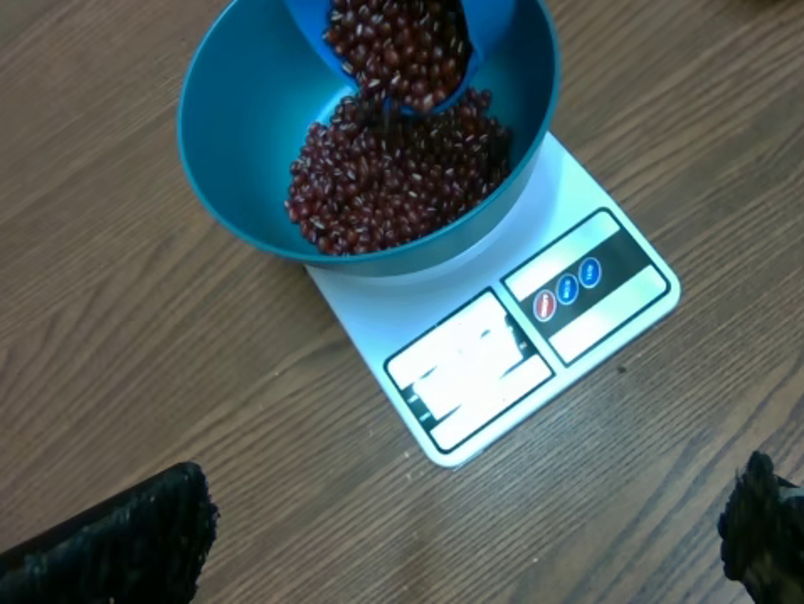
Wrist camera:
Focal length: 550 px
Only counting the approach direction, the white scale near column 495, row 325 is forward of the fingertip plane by 0.171 m.
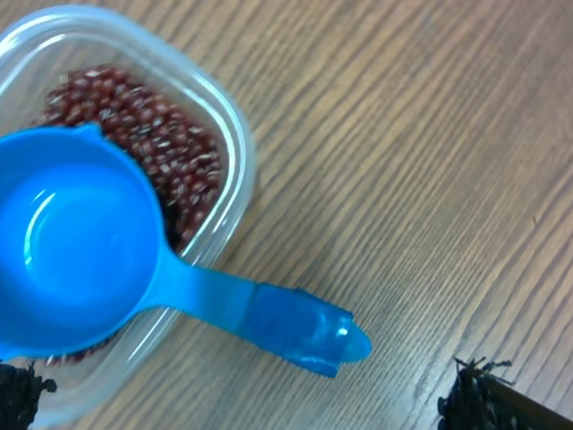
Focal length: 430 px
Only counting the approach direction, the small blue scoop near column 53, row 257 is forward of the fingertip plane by 0.108 m.
